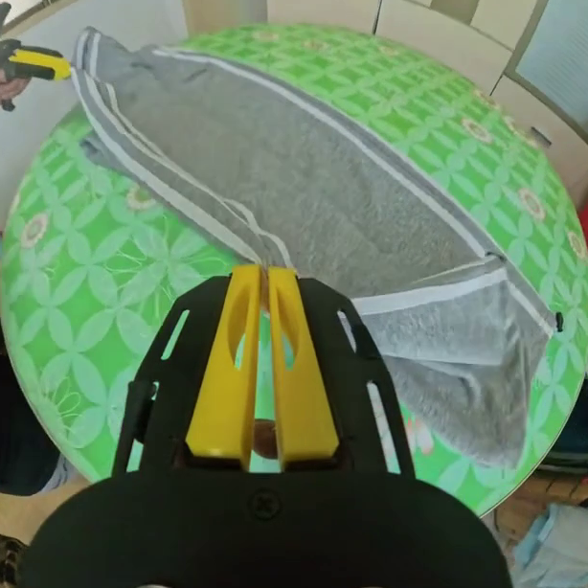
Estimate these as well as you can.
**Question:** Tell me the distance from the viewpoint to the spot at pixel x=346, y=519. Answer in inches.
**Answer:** Approximately 1.7 inches.

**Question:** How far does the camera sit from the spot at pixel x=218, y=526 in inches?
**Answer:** Approximately 1.5 inches.

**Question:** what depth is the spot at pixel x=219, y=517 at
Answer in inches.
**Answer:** Approximately 1.6 inches.

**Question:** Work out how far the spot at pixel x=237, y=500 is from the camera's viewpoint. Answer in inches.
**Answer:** Approximately 1.7 inches.

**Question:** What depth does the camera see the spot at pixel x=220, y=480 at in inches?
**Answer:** Approximately 1.8 inches.

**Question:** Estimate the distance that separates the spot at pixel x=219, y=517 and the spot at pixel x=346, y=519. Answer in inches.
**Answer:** Approximately 1.0 inches.

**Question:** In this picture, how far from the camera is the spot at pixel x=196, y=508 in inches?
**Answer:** Approximately 1.6 inches.

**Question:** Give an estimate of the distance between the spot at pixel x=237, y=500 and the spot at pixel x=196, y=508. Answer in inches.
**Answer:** Approximately 0.3 inches.

